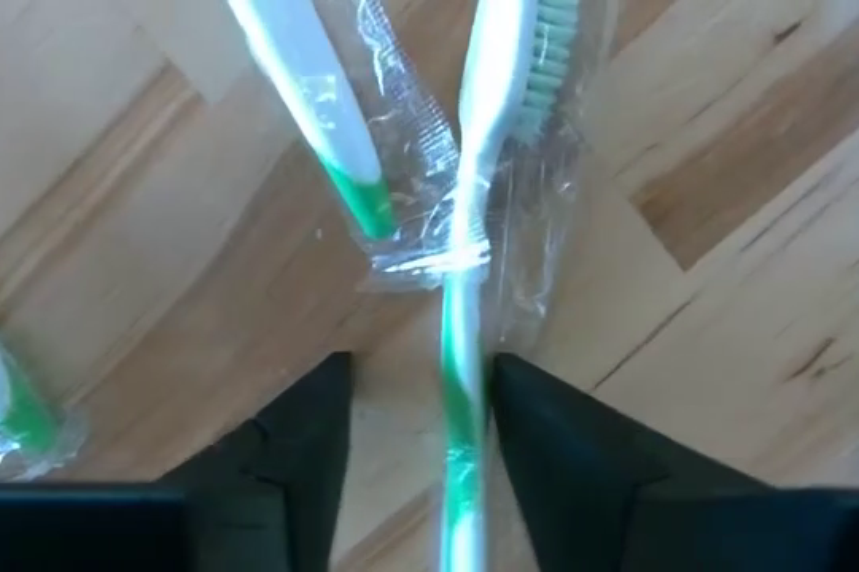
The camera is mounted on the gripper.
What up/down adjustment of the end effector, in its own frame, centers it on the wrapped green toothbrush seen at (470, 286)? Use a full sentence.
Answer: In the eye-in-hand camera, the up/down gap between the gripper's aim and the wrapped green toothbrush seen at (470, 286) is 2.3 cm up.
